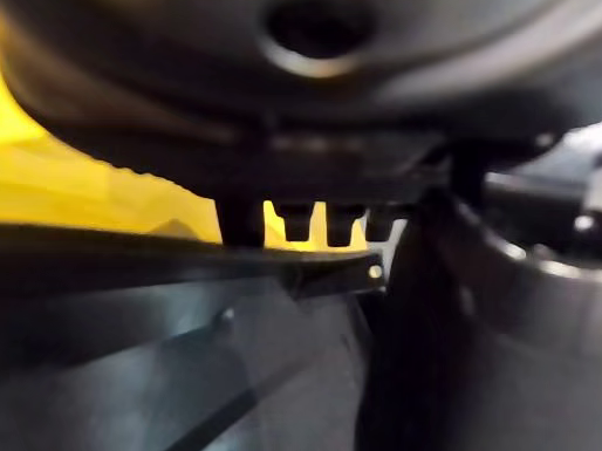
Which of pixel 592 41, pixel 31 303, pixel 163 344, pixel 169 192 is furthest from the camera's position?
pixel 169 192

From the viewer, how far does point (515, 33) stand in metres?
0.041

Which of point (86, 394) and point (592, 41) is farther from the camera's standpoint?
point (86, 394)

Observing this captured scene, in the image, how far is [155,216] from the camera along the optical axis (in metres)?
0.144

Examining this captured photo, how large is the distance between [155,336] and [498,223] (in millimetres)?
74

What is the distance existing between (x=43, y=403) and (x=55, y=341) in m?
0.015

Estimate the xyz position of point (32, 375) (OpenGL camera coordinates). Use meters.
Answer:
(-0.056, -0.032, -0.074)

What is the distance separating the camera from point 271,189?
0.224 feet

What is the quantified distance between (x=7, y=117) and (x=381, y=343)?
131mm

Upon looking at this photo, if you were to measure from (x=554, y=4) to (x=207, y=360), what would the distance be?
4.36 inches

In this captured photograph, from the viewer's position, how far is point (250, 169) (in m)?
0.061

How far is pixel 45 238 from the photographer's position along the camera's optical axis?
7.2 centimetres

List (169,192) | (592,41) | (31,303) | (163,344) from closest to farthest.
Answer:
(592,41) → (31,303) → (163,344) → (169,192)

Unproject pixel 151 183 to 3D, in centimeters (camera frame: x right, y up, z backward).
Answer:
(-5.9, 1.6, -14.6)

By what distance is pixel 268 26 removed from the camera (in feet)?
0.141

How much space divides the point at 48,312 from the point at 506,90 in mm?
89

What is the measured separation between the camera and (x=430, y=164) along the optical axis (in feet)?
0.184

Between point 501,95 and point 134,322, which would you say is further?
point 134,322

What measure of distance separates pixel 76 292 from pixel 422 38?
7.7cm

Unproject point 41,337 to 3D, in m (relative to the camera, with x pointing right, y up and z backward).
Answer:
(-0.053, -0.023, -0.073)

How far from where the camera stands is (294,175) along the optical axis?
2.41 inches

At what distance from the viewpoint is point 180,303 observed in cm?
8.2
